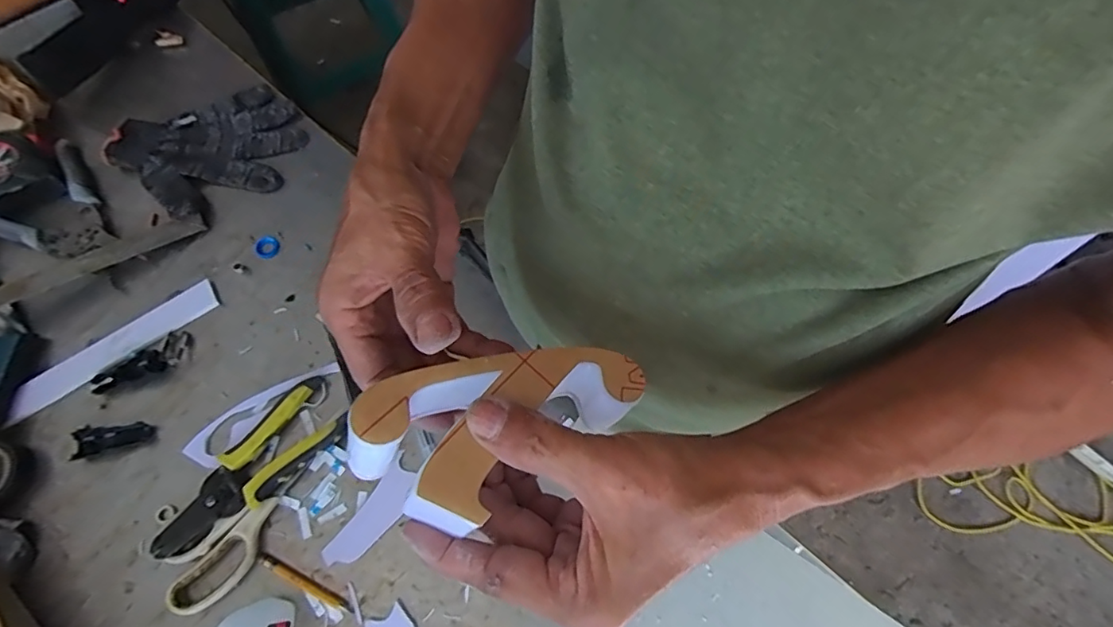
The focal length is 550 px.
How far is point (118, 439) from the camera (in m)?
0.477
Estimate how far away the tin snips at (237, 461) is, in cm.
46.1
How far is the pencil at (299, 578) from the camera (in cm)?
43.4
